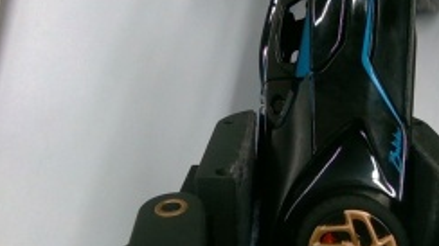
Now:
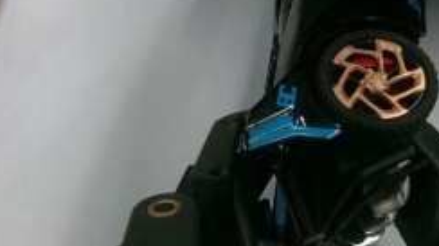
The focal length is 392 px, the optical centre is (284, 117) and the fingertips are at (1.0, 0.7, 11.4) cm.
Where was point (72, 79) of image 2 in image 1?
[67, 165]
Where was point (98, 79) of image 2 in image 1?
[92, 165]
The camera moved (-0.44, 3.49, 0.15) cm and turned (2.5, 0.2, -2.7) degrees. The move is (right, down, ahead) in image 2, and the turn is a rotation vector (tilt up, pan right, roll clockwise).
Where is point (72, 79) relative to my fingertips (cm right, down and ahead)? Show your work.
Same point in image 1: (67, 165)
Lens distortion: small
With the camera's turn undone = (67, 165) rotated by (-2.5, -0.2, 2.7) degrees = (62, 172)
Disparity in y = 172 - 79 = 93 px
Pixels from centre = 172 - 117 = 55 px
Depth = (focal length * move down - pixels from centre * move ahead) / disparity = (392 * 3.49 - 55 * 0.15) / 93 = (1368.08 - 8.25) / 93 = 1359.83 / 93 = 14.6 cm
Right of the camera = (x - centre x) * depth / focal length = (72 - 284) * 14.6 / 392 = -7.9 cm
Down from the camera = (y - centre y) * depth / focal length = (79 - 117) * 14.6 / 392 = -1.4 cm
Offset = (right, down, depth) - fingertips = (-7.9, -1.4, 14.6) - (1.0, 0.7, 11.4) = (-8.9, -2.1, 3.2) cm
Between the fingers? no
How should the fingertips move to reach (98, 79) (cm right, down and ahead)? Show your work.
Same point in image 1: (92, 165)
Lens distortion: small
With the camera's turn undone = (92, 165) rotated by (-2.5, -0.2, 2.7) degrees = (87, 173)
Disparity in y = 173 - 79 = 94 px
Pixels from centre = 173 - 117 = 56 px
Depth = (focal length * move down - pixels from centre * move ahead) / disparity = (392 * 3.49 - 56 * 0.15) / 94 = (1368.08 - 8.4) / 94 = 1359.68 / 94 = 14.5 cm
Right of the camera = (x - centre x) * depth / focal length = (98 - 284) * 14.5 / 392 = -6.9 cm
Down from the camera = (y - centre y) * depth / focal length = (79 - 117) * 14.5 / 392 = -1.4 cm
Offset = (right, down, depth) - fingertips = (-6.9, -1.4, 14.5) - (1.0, 0.7, 11.4) = (-7.9, -2.1, 3.1) cm
Between the fingers? no
